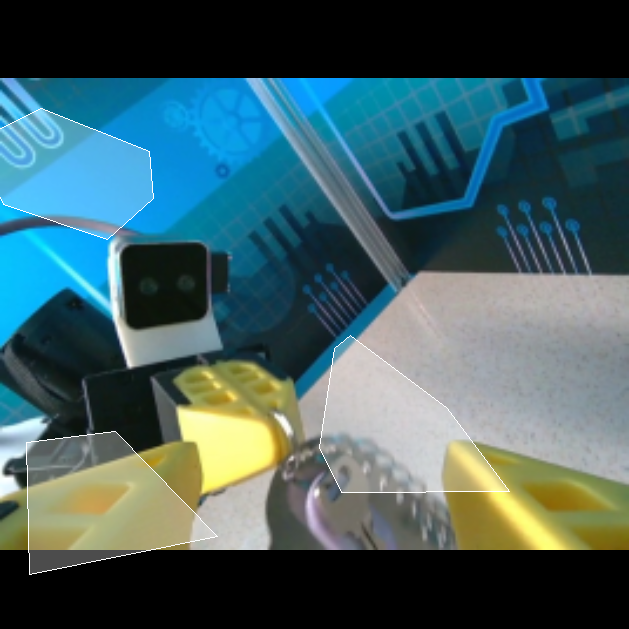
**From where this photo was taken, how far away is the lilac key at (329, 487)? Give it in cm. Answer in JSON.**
{"result_cm": 11.7}

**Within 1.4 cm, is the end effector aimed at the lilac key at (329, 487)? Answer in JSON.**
{"result": false}

